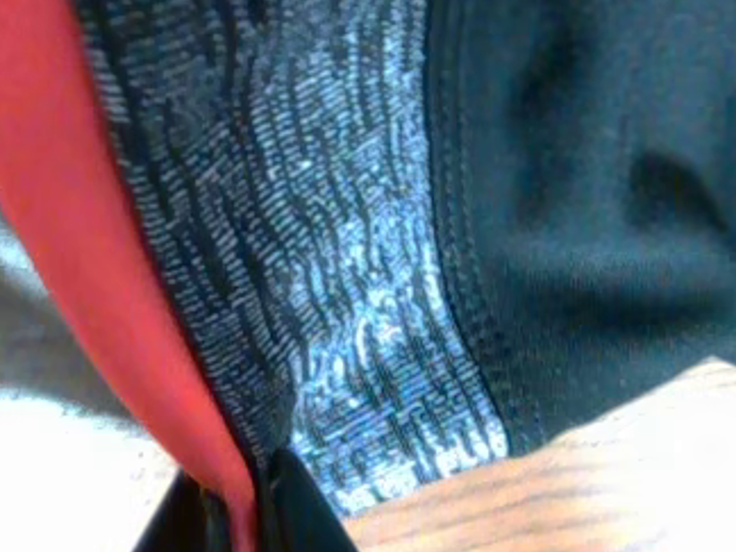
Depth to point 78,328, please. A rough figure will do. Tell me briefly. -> It's 0.08 meters away.
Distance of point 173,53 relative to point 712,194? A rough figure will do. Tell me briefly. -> That's roughly 0.11 meters.
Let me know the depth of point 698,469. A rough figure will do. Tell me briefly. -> Close to 0.22 meters.
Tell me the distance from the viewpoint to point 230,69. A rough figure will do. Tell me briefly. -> 0.08 meters or so.
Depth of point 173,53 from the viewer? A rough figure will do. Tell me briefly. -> Roughly 0.07 meters from the viewpoint.
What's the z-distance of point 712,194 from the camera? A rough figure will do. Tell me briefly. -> Roughly 0.15 meters from the viewpoint.
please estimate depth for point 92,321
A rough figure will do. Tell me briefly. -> I'd estimate 0.08 meters.
